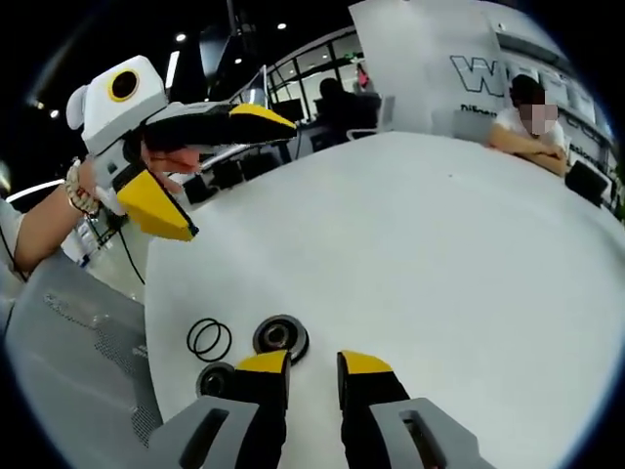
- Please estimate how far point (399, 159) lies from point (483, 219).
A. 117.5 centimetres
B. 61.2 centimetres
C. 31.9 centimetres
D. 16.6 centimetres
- C.
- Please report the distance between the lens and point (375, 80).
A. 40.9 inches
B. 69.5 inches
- B.
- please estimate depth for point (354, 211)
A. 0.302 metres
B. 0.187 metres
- A.
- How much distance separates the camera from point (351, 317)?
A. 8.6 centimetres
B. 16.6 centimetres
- B.
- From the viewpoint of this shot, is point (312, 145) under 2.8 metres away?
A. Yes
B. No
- A.
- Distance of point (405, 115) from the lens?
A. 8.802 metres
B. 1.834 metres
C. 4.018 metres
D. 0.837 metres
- B.
